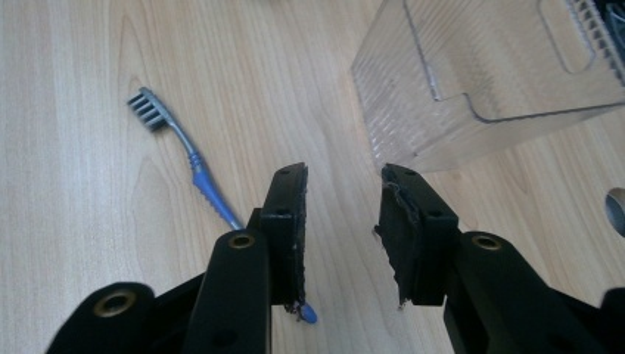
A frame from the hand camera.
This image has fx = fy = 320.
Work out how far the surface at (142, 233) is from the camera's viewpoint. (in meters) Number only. 0.190
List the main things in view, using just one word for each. Toothbrush, container, gripper, table
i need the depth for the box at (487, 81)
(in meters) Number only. 0.244
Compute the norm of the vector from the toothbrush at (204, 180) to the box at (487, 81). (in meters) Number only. 0.219
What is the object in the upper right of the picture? It is a clear plastic container with ridged sides.
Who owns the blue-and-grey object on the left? The photo doesn't show who owns it, so I can't tell.
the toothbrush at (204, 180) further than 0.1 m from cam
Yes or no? yes
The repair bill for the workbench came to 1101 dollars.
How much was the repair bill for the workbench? The repair bill was 1101 dollars.
